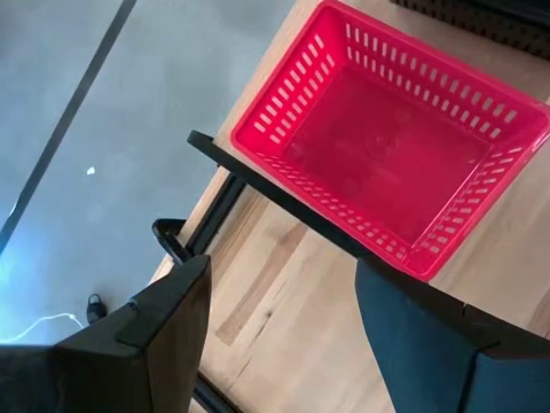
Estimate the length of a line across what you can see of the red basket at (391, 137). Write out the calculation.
Physical size ≈ 15.6 cm
Opposite edges: (283, 54), (493, 202)
Apparent size = √((493 - 283)² + (202 - 54)²) = 257 px
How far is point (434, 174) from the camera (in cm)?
25.7
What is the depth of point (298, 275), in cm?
43.4
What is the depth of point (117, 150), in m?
1.652
